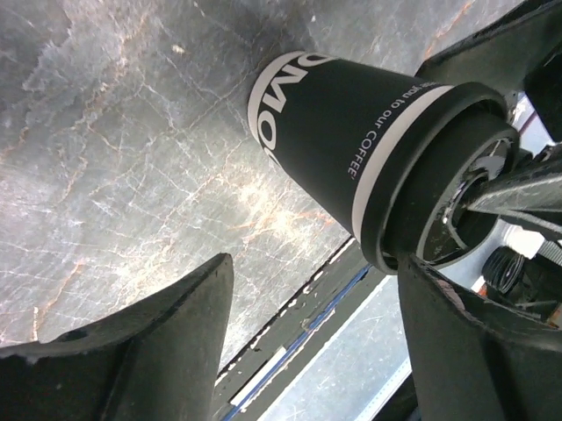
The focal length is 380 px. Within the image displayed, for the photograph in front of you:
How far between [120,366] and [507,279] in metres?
0.821

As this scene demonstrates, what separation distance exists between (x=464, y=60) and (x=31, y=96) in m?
0.186

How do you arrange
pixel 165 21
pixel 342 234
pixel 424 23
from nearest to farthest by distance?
pixel 165 21 < pixel 424 23 < pixel 342 234

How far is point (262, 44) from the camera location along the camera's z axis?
198 mm

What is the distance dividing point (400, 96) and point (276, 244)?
0.171m

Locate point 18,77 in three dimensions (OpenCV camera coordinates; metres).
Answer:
(-0.094, -0.048, 0.146)

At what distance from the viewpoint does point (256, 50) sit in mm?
197

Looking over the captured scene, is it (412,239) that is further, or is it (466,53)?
(466,53)

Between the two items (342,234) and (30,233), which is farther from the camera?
(342,234)

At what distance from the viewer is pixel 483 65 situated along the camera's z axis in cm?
17.9

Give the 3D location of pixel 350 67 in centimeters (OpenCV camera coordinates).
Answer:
(3.2, -6.5, 16.9)

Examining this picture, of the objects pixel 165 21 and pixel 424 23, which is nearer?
pixel 165 21

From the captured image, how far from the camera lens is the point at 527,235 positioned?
0.666m

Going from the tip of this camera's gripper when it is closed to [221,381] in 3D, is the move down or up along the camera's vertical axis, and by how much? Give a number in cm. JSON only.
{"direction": "down", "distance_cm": 12.9}

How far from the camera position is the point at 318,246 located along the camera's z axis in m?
0.324

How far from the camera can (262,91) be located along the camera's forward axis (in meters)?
0.196

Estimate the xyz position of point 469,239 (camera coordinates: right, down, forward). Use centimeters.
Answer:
(8.1, 1.3, 15.7)

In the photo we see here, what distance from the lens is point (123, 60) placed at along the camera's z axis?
0.536ft

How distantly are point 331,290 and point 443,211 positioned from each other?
255 millimetres

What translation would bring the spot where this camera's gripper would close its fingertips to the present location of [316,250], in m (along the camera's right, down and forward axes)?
(0.018, 0.015, 0.178)

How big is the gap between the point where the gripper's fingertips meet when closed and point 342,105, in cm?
6.3

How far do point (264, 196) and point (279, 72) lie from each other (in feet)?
0.290

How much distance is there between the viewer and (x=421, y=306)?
0.107 m

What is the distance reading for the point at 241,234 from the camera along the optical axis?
0.849 ft

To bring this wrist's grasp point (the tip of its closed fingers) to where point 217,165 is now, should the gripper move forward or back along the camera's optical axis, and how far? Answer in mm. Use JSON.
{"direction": "forward", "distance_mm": 70}

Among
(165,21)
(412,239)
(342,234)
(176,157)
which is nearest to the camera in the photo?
(412,239)

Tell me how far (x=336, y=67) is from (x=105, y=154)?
112 mm
